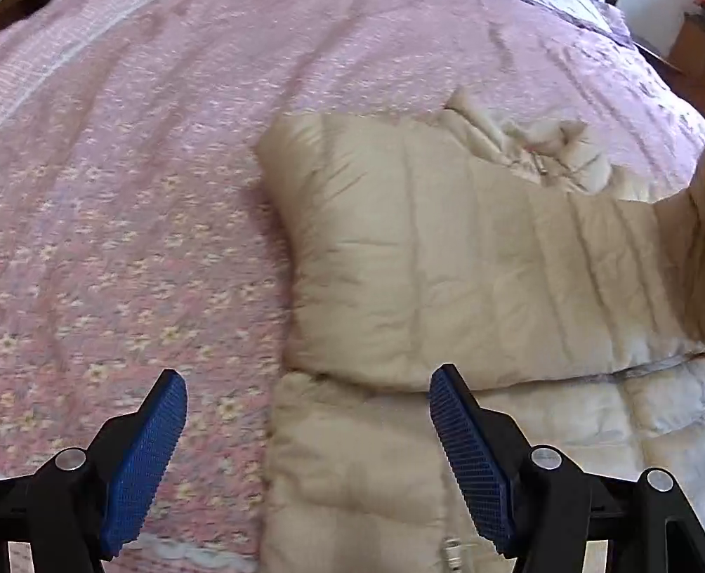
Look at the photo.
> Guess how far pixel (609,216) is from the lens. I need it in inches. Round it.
I'd say 10 inches.
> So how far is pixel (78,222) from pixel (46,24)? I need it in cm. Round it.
About 44 centimeters apart.
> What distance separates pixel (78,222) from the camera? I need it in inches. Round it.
Around 9 inches.
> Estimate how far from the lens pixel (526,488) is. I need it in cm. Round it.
Around 7 centimeters.
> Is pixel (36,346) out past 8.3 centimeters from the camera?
yes
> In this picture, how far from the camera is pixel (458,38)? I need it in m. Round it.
Roughly 0.58 meters from the viewpoint.
